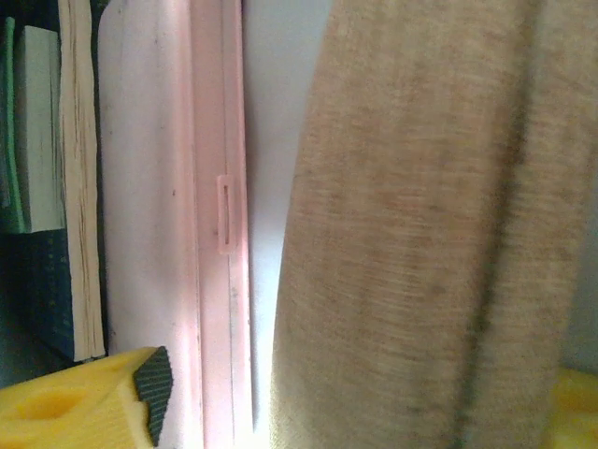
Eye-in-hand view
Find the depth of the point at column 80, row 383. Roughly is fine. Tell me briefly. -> Approximately 7 cm.
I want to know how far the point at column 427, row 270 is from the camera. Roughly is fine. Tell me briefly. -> 6 cm, roughly.
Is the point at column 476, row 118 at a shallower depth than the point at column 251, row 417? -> Yes.
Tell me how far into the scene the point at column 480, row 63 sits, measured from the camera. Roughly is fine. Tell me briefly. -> 6 cm or so.
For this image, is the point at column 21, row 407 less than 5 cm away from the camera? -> No.
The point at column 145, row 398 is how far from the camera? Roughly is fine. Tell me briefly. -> Its depth is about 8 cm.
